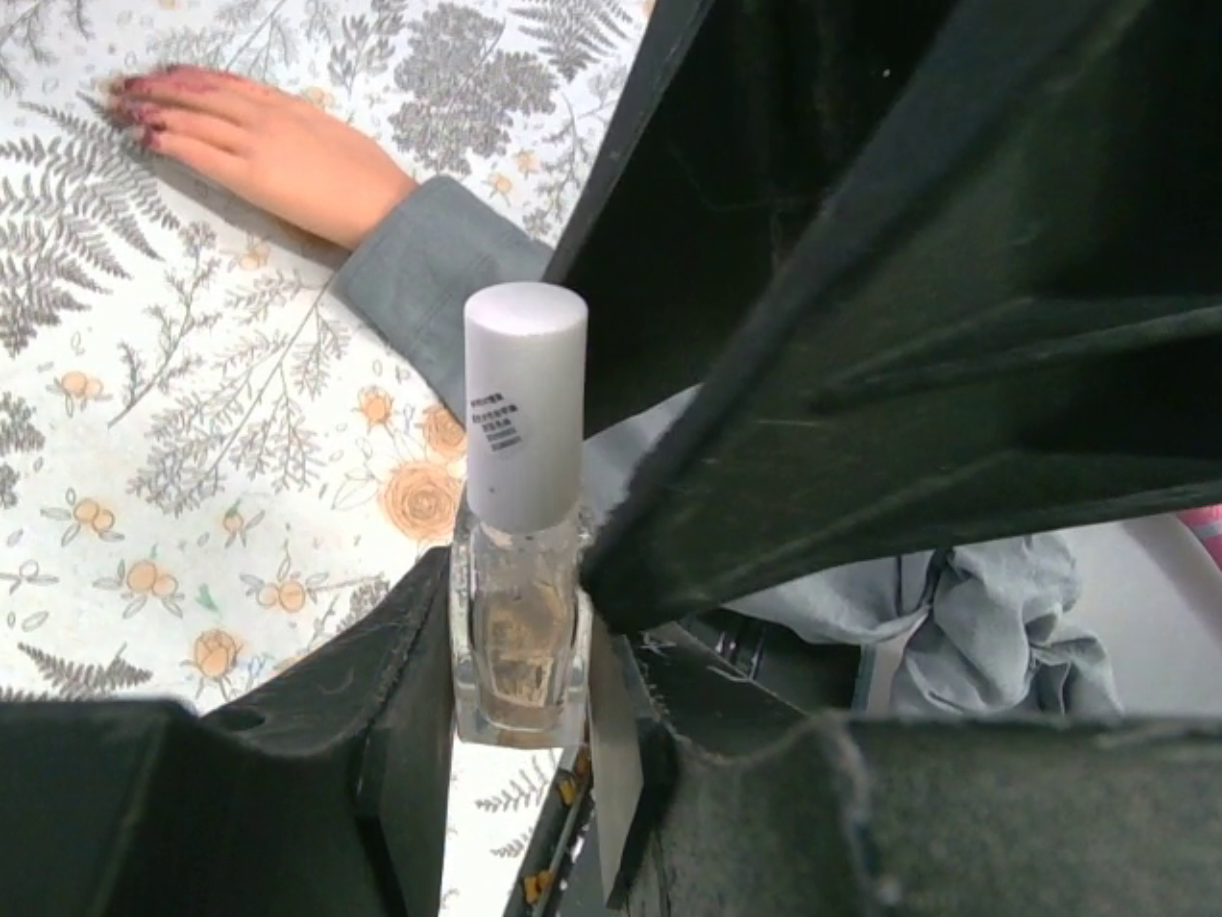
the bottle at (521, 610) span across: 0.7 inches
the white cap at (521, 316) span across: 0.6 inches
camera range to the white cap at (521, 316): 3.9 inches
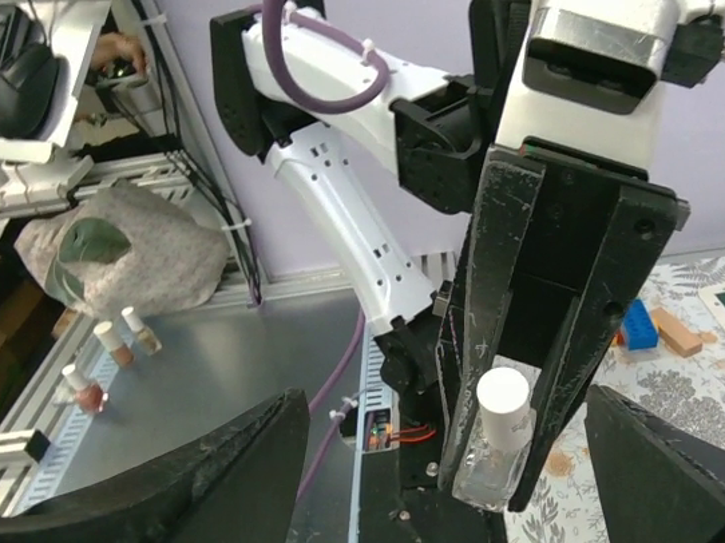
camera range to the small polish bottle at (106, 333): 28.7 inches
